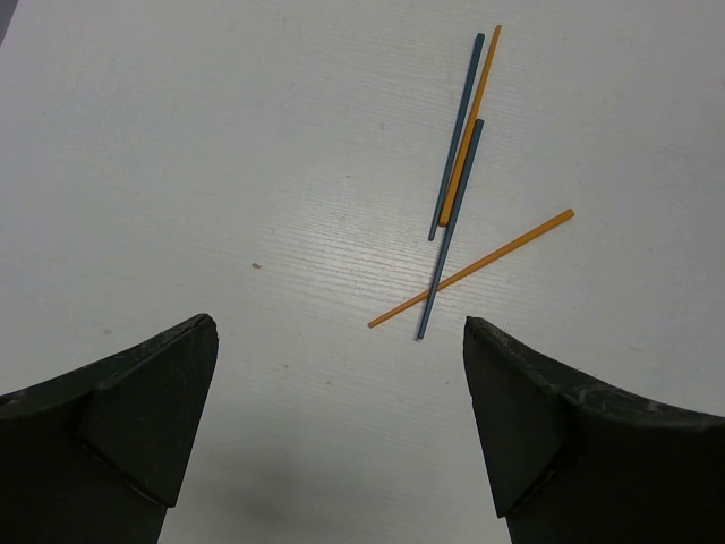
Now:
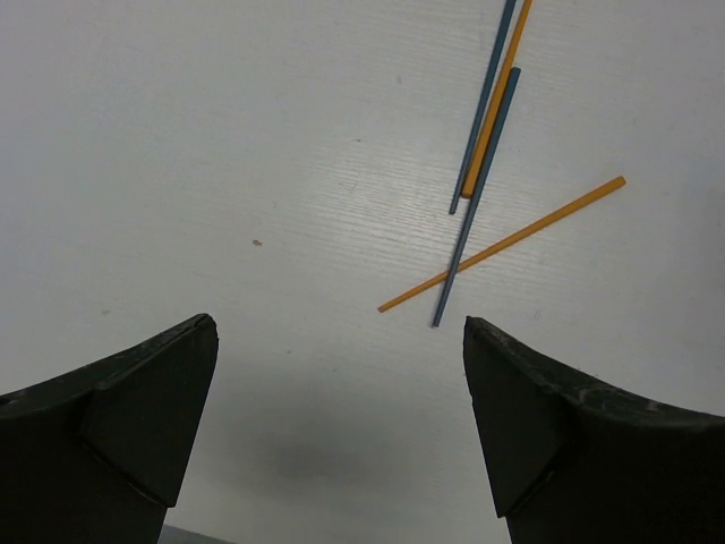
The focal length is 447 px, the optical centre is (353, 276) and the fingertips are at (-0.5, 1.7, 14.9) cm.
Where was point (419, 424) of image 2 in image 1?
[408, 431]
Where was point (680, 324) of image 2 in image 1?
[626, 334]
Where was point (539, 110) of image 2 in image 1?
[500, 154]
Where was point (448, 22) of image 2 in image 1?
[422, 81]
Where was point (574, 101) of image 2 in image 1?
[528, 147]
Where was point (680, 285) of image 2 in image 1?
[623, 300]
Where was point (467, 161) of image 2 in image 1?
[442, 195]
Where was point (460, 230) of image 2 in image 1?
[438, 254]
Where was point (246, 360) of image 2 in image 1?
[245, 375]
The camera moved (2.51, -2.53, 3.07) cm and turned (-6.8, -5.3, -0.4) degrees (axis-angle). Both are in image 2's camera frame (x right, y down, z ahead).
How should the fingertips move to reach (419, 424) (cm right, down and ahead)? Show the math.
In image 1: (408, 431)
Lens distortion: small
Corrected for the turn = (408, 431) rotated by (6.8, 5.3, 0.4) degrees = (447, 376)
Shift in y = 376 − 424 = -48 px
Pixels from centre = 376 − 276 = 100 px
Depth = (focal length × move down − pixels from centre × move ahead) / shift = (447 × (-2.53) − 100 × 3.07) / (-48) = (-1130.91 − 307) / (-48) = -1437.91 / (-48) = 30.0 cm
Right of the camera = (x − centre x) × depth / focal length = (419 − 353) × 30.0 / 447 = 4.4 cm
Down from the camera = (y − centre y) × depth / focal length = (424 − 276) × 30.0 / 447 = 9.9 cm
From the fingertips = (right, down, depth) − fingertips = (4.4, 9.9, 30.0) − (-0.5, 1.7, 14.9) = (4.9, 8.2, 15.1) cm
Between the fingers? no
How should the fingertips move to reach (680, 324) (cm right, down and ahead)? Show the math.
In image 1: (626, 334)
Lens distortion: small
Corrected for the turn = (626, 334) rotated by (6.8, 5.3, 0.4) degrees = (683, 285)
Shift in y = 285 − 324 = -39 px
Pixels from centre = 285 − 276 = 9 px
Depth = (focal length × move down − pixels from centre × move ahead) / shift = (447 × (-2.53) − 9 × 3.07) / (-39) = (-1130.91 − 27.63) / (-39) = -1158.54 / (-39) = 29.7 cm
Right of the camera ≈ 22.0 cm
Down from the camera ≈ 3.3 cm
From the fingertips = (right, down, depth) − fingertips = (22.0, 3.3, 29.7) − (-0.5, 1.7, 14.9) = (22.5, 1.6, 14.8) cm
Between the fingers? no
